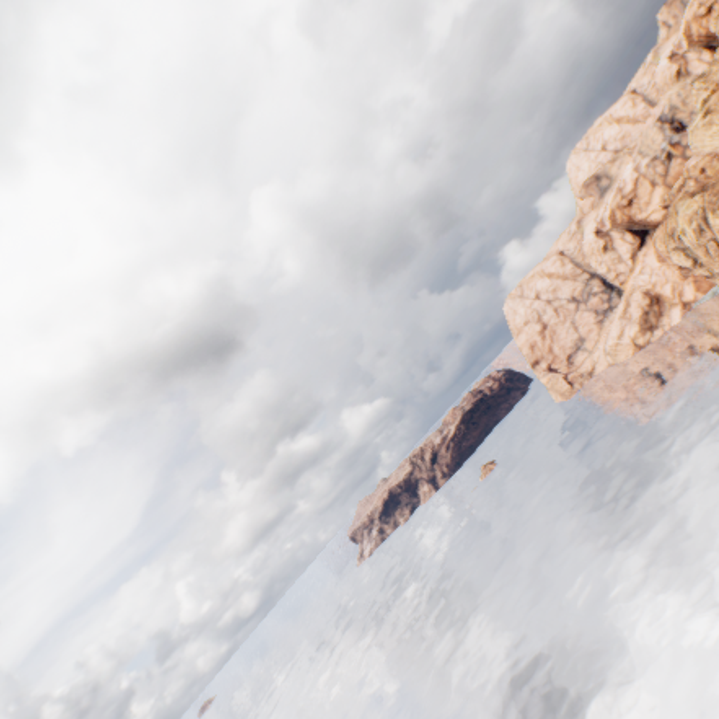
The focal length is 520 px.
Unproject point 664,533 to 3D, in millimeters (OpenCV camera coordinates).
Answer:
(31128, 18435, 56774)

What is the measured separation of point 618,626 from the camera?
5059 centimetres

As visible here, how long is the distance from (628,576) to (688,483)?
42.5ft

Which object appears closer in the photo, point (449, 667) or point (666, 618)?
point (666, 618)

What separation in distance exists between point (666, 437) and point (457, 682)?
42.6 metres

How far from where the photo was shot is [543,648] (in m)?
57.8

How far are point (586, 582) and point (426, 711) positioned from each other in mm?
27995

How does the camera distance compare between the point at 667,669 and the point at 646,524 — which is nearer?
the point at 667,669

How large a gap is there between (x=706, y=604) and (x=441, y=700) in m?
38.0

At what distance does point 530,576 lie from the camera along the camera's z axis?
244ft

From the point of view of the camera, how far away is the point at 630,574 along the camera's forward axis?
55855 millimetres

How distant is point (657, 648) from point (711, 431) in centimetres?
3074

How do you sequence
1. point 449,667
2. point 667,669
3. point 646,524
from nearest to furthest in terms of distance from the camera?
1. point 667,669
2. point 646,524
3. point 449,667

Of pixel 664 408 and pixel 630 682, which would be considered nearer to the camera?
pixel 630 682

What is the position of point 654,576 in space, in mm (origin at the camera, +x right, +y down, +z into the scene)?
(28048, 21242, 52474)

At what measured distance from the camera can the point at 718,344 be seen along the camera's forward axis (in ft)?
277

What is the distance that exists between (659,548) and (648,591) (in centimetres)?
572

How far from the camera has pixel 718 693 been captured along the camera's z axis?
36904 millimetres

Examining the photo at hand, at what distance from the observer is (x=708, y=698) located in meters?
37.2

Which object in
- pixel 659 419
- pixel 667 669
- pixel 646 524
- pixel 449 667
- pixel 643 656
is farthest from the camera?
pixel 659 419

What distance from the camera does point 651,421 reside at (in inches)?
3233

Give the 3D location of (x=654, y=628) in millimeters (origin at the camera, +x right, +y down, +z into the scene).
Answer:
(25142, 23536, 46715)

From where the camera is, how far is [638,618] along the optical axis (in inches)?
1943
